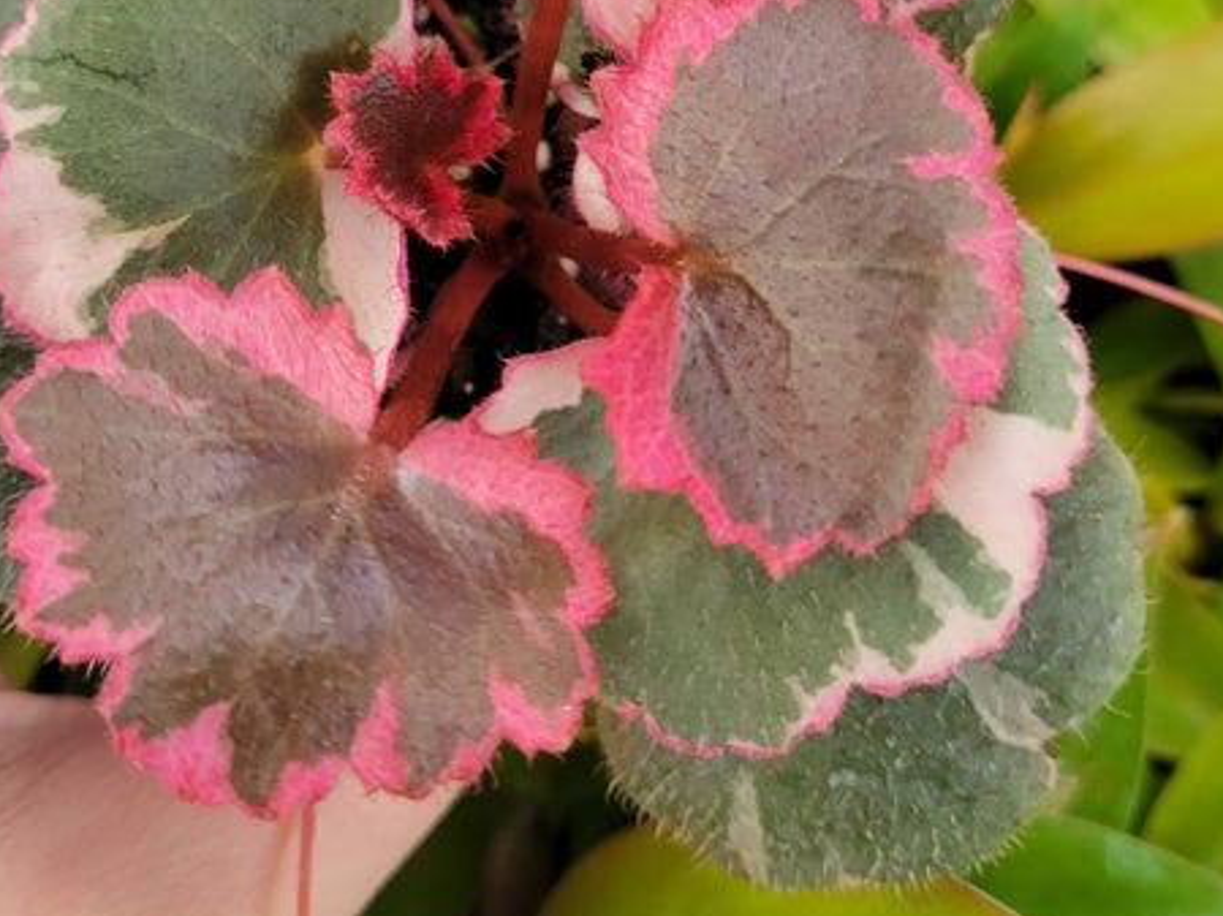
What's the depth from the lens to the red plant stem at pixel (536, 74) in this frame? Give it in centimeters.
23
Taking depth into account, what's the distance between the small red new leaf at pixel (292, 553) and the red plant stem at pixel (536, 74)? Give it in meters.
0.05
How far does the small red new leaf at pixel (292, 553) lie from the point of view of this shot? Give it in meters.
0.21
